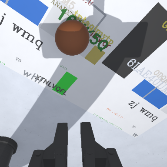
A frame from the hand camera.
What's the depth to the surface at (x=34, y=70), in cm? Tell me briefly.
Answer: The surface at (x=34, y=70) appears at a camera distance of 39.0 cm.
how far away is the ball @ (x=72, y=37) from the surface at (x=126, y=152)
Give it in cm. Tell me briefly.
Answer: Between the surface at (x=126, y=152) and the ball @ (x=72, y=37), the distance is 49.3 cm.
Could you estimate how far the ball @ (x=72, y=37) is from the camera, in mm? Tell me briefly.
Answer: The camera is separated from the ball @ (x=72, y=37) by 282 mm.
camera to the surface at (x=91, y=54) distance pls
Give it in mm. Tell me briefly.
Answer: The camera sees the surface at (x=91, y=54) at a depth of 372 mm.
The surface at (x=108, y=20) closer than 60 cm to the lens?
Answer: yes
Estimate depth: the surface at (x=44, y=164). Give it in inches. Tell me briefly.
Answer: The z-distance from the camera to the surface at (x=44, y=164) is 4.5 in.
